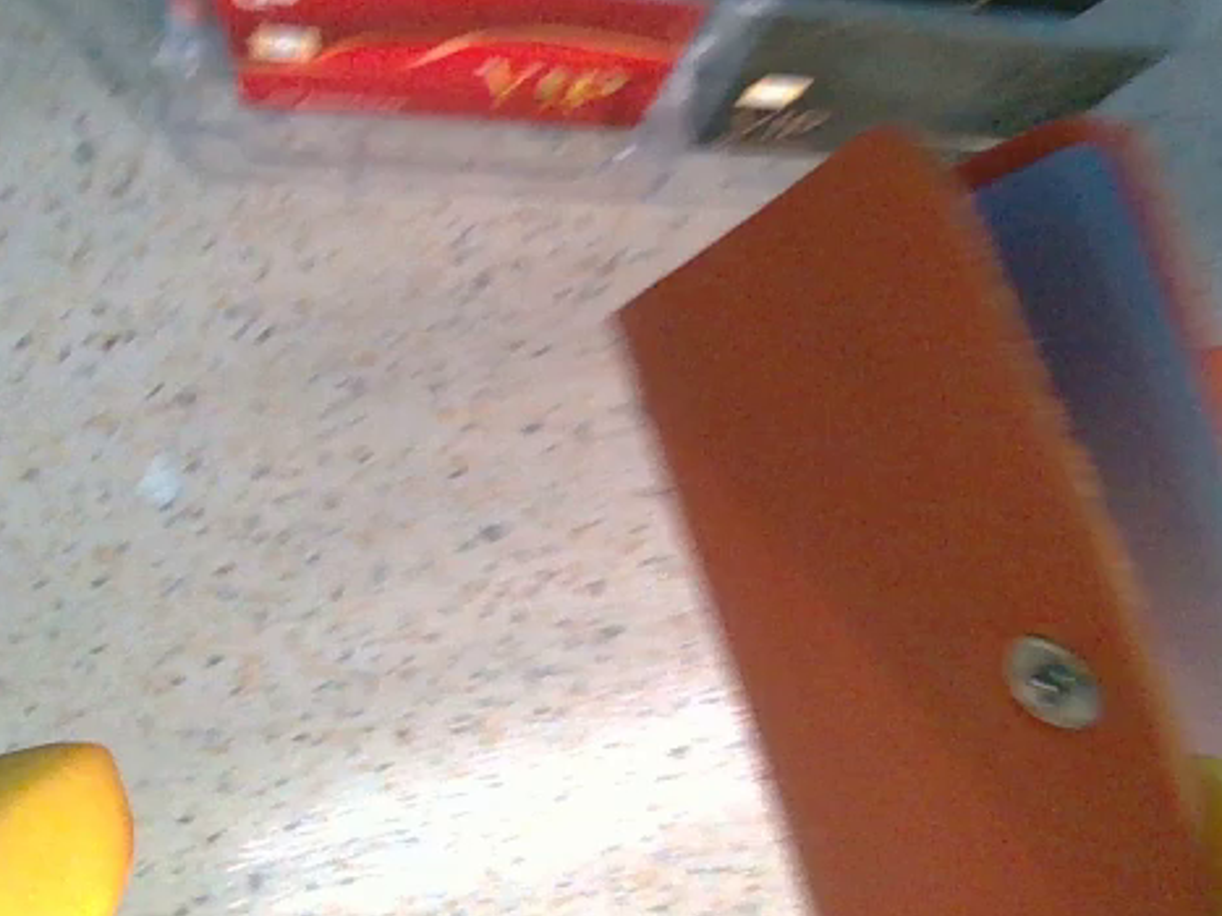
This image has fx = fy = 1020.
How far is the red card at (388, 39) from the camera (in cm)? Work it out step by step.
True span ≈ 8.5 cm
Endpoints: (220, 22), (670, 69)
Span in pixels = sqrt((670 - 220)^2 + (69 - 22)^2) = 452 px
Distance = focal length * true span / span in pixels = 1020 * 8.5 / 452 = 19.2 cm
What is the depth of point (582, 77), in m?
0.206
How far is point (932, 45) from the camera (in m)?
0.199
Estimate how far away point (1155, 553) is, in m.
0.108
